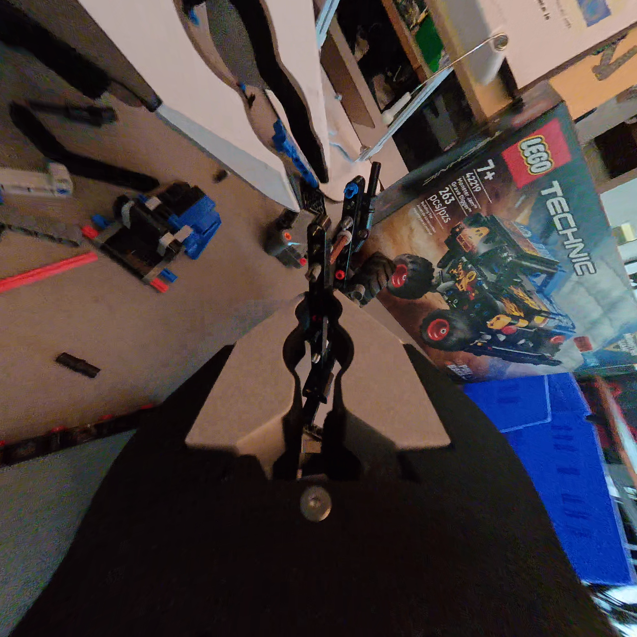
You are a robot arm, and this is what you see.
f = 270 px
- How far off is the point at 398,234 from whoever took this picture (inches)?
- 9.8 in
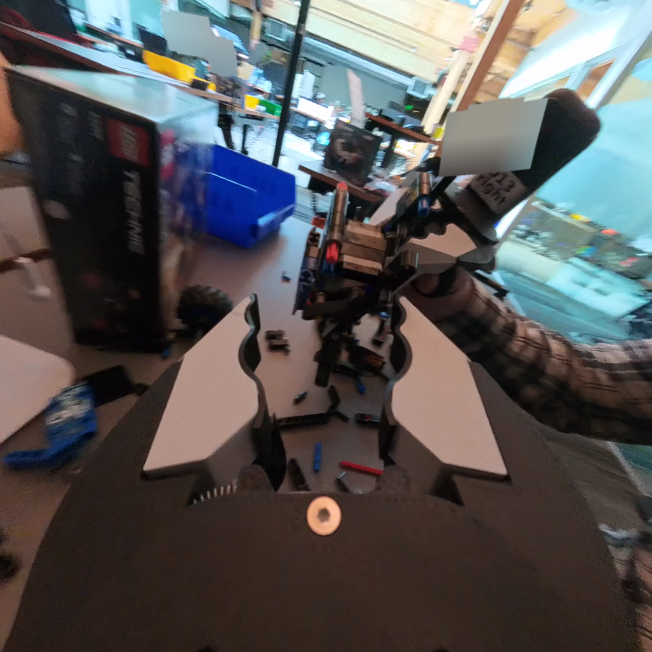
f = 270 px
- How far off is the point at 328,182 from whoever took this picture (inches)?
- 61.6 in
